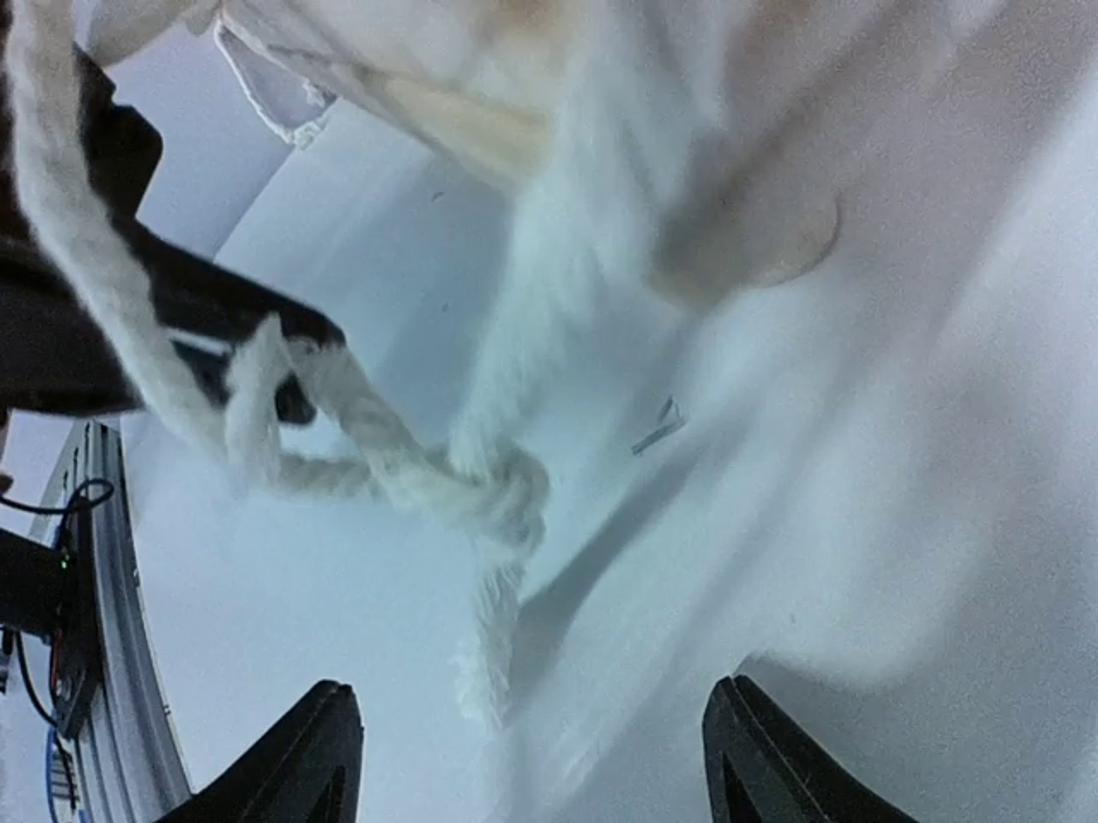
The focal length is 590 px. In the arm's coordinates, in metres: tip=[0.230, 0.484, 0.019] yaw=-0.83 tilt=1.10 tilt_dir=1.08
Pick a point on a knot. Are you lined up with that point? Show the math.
Knot: pixel (494, 494)
Spot straight below the gripper: (600, 714)
Error right in the image: about 0.003 m
Error up in the image: about 0.037 m
Image right, in the arm's axes = (cos(yaw), sin(yaw)) = (cos(-0.83), sin(-0.83)) = (0.675, -0.738)
Image up, in the arm's axes = (-sin(yaw), cos(yaw)) = (0.738, 0.675)
Move = error right * image right + error up * image up = 0.003 * (0.675, -0.738) + 0.037 * (0.738, 0.675) = (0.029, 0.023) m
Goal = tip + move = (0.230, 0.484) + (0.029, 0.023) = (0.259, 0.507) m
Distance to move = sqrt(0.029^2 + 0.023^2) = 0.037 m
Lined up (within 0.02 m)? 0.037 >= 0.02, so no
